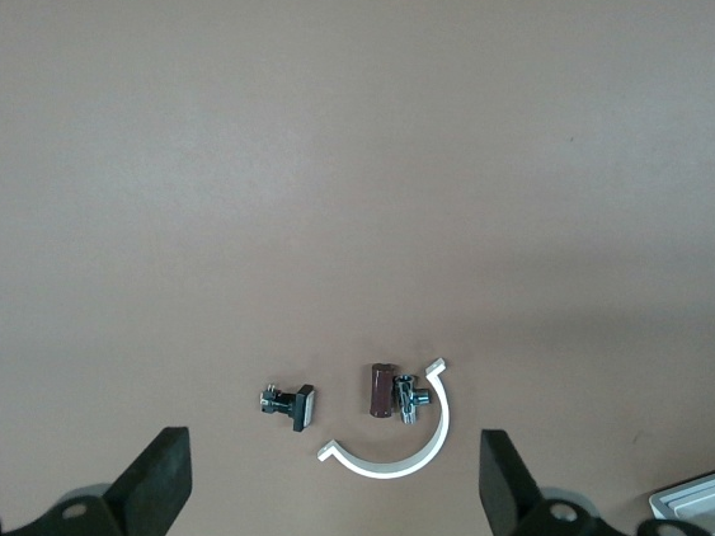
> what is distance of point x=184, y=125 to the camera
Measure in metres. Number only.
0.589
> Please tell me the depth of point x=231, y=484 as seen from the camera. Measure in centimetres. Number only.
64.6
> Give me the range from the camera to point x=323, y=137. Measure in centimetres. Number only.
58.4
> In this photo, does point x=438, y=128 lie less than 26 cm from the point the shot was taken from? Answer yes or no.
No.
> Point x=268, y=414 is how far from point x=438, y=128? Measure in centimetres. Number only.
41.3
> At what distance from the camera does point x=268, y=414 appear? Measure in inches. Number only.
24.8
